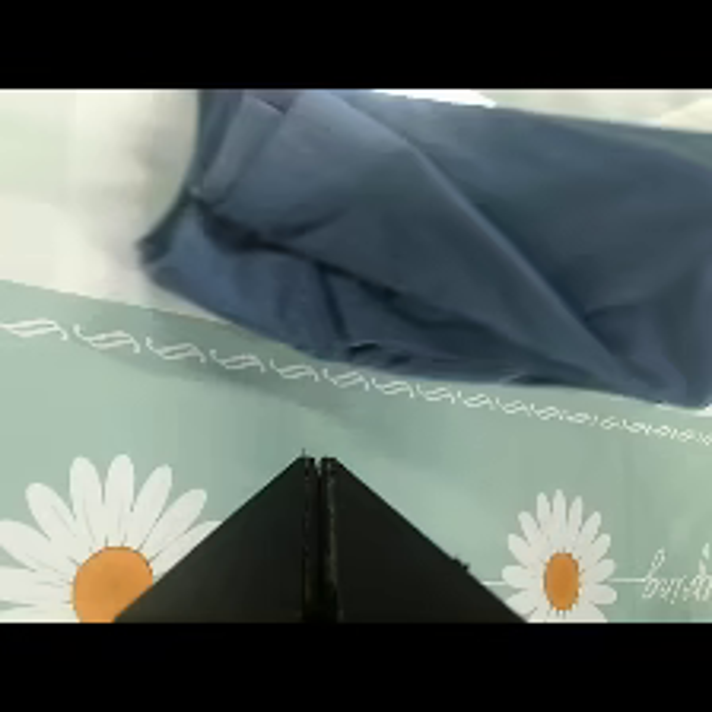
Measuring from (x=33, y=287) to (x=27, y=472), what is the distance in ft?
0.27

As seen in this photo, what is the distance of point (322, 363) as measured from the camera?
1.384ft

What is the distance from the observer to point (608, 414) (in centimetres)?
56.4

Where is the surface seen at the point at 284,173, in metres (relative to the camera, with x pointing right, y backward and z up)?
(-0.025, -0.395, 0.101)

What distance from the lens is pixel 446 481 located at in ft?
1.52

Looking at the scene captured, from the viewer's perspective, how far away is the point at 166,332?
0.37 meters

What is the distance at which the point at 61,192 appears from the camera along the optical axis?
0.35 metres

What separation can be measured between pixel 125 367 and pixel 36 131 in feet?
0.37

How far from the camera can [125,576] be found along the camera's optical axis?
0.34 metres

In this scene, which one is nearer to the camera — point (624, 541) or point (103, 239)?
point (103, 239)

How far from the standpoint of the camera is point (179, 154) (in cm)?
38.6

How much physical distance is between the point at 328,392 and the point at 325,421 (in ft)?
0.05

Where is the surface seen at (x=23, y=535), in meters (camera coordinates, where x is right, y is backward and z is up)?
(-0.130, -0.321, -0.070)

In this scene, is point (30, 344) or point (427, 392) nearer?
point (30, 344)

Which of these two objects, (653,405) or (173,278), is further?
(653,405)

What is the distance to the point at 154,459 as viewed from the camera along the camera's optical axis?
358 millimetres

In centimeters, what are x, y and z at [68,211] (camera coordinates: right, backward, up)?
(-12.1, -35.0, 7.2)

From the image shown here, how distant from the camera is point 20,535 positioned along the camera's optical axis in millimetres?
320

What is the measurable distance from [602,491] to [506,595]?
122 mm

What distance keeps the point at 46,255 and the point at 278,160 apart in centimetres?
12.7

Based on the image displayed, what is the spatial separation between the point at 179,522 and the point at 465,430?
0.647 ft
